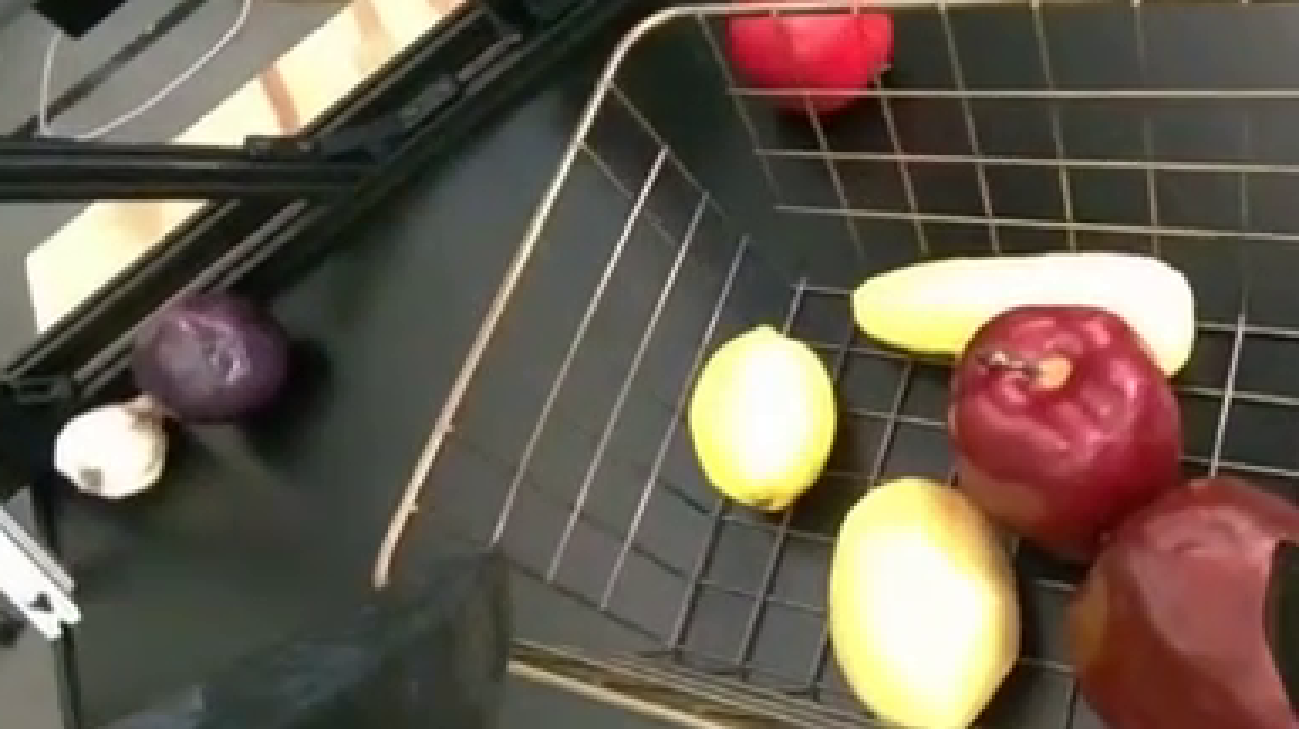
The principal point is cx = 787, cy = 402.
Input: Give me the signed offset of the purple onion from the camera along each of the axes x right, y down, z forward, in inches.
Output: (-11.0, -1.0, 20.2)
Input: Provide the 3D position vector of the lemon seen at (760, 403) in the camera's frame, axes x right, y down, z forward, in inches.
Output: (-0.6, 0.0, 15.2)
